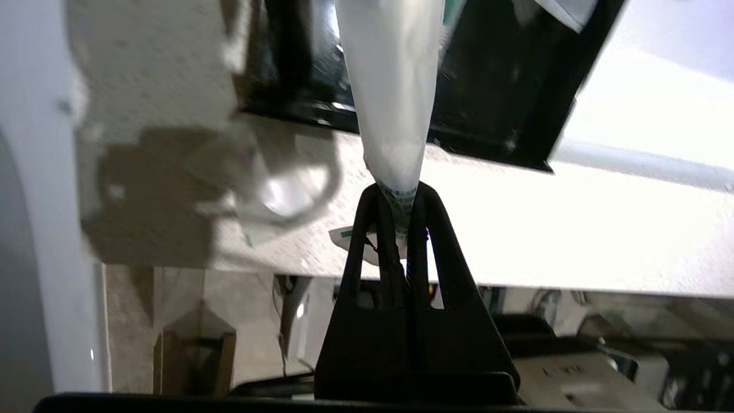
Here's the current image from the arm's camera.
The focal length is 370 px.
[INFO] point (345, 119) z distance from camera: 26 centimetres
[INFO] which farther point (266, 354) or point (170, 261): point (266, 354)
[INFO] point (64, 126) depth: 22 centimetres
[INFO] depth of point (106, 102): 23 centimetres
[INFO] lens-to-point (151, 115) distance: 23 centimetres
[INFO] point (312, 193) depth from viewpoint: 28 centimetres
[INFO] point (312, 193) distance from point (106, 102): 14 centimetres
